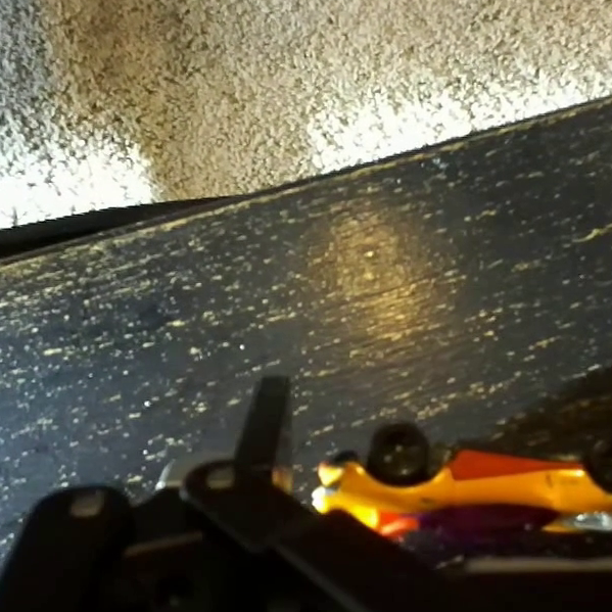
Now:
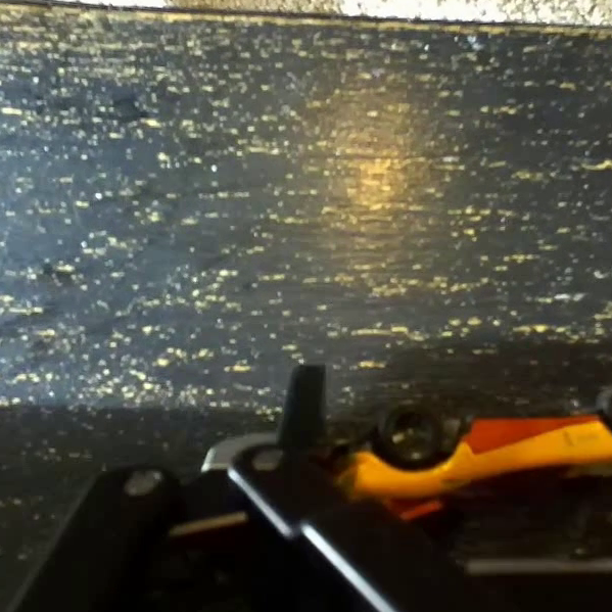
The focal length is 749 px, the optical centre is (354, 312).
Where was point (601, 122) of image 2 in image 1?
[577, 196]
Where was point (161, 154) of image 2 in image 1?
[192, 349]
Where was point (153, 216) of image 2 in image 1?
[200, 407]
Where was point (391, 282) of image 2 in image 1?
[432, 402]
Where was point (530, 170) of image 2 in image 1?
[527, 259]
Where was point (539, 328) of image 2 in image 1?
[584, 403]
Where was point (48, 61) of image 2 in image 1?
[73, 298]
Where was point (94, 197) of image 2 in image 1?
[143, 406]
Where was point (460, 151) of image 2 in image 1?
[457, 263]
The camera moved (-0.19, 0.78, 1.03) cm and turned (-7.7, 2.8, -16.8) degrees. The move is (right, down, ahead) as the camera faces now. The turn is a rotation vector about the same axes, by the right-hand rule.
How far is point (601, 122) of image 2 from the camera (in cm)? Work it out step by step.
In image 1: (577, 196)
Lens distortion: small
Corrected for the turn = (577, 196) rotated by (7.7, -2.8, 16.8) degrees = (582, 160)
Shift in y = 160 - 122 = 38 px
Pixels from centre = 160 - 312 = -152 px
Depth = (focal length · move down - pixels from centre · move ahead) / shift = (749 · 0.78 - (-152) · 1.03) / 38 = (584.22 - (-156.56)) / 38 = 740.78 / 38 = 19.5 cm
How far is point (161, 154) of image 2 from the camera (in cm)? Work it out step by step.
In image 1: (192, 349)
Lens distortion: small
Corrected for the turn = (192, 349) rotated by (7.7, -2.8, 16.8) degrees = (163, 195)
Shift in y = 195 - 154 = 41 px
Pixels from centre = 195 - 312 = -117 px
Depth = (focal length · move down - pixels from centre · move ahead) / shift = (749 · 0.78 - (-117) · 1.03) / 41 = (584.22 - (-120.51)) / 41 = 704.73 / 41 = 17.2 cm
